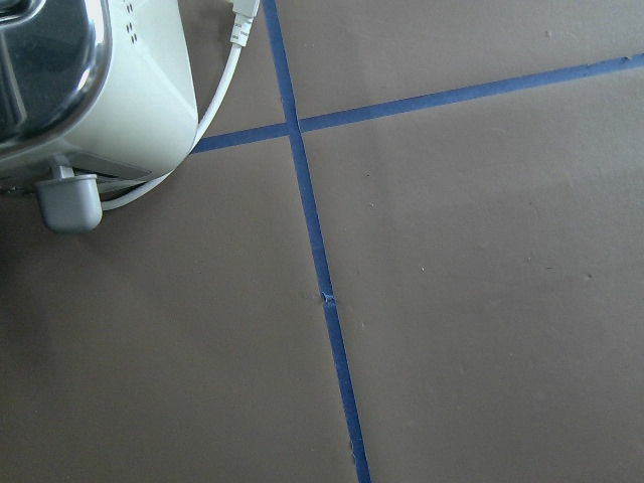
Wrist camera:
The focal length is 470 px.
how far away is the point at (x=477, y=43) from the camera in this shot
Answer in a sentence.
The range from the camera to the point at (x=477, y=43) is 35.4 centimeters.
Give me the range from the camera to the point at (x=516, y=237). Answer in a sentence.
From the viewpoint of this photo, the point at (x=516, y=237) is 36.3 centimeters away.
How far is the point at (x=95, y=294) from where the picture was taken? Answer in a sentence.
Along the camera's viewing axis, the point at (x=95, y=294) is 35.3 centimeters out.
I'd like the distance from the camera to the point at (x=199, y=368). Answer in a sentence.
The range from the camera to the point at (x=199, y=368) is 35.9 centimeters.
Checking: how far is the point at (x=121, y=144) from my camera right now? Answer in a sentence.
Relative to the camera, the point at (x=121, y=144) sits at a depth of 22.9 centimeters.
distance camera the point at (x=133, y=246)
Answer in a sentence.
The range from the camera to the point at (x=133, y=246) is 35.2 centimeters.
